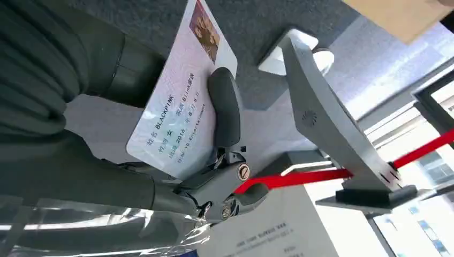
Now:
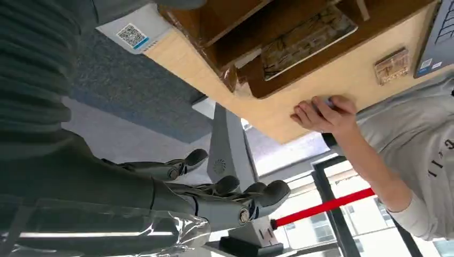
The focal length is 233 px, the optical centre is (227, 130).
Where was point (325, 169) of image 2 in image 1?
[433, 95]
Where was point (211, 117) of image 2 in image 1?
[283, 73]
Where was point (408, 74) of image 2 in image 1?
out of view
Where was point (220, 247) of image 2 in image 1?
[338, 202]
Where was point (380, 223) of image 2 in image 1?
out of view
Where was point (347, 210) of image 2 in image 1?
out of view
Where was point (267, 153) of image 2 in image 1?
[352, 96]
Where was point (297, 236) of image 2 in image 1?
[415, 179]
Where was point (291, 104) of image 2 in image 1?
out of view
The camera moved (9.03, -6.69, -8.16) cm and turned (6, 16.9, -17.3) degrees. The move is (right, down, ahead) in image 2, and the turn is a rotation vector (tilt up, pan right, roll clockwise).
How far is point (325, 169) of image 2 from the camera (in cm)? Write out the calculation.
Match in image 1: (433, 95)
Lens distortion: small
Without the rotation = (433, 95) rotated by (-6, -16.9, 17.3) degrees = (332, 166)
Shift in x = 332 - 325 = 7 px, too small to triangulate
Estimated depth ≈ 345.4 cm
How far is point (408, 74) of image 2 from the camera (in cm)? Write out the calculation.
Match in image 1: out of view, so can't triangulate
Estimated depth ≈ 47.5 cm
